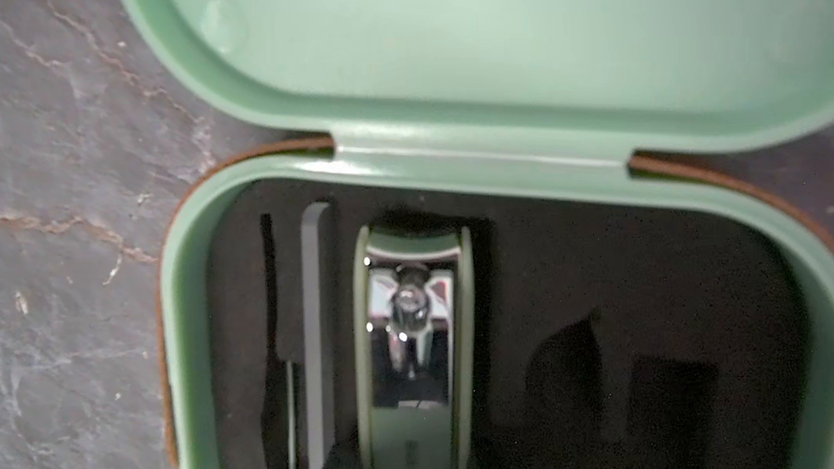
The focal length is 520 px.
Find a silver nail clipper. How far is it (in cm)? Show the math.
Pixel: (412, 272)
Edge pixels: (360, 445), (469, 445)
Apparent size = 469 − 360 = 109 px
True size ≈ 1.7 cm
Distance from the camera = focal length × true size / apparent size = 520 × 1.7 / 109 = 8.1 cm
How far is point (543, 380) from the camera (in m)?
0.089
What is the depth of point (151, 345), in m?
0.120
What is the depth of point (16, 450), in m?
0.138
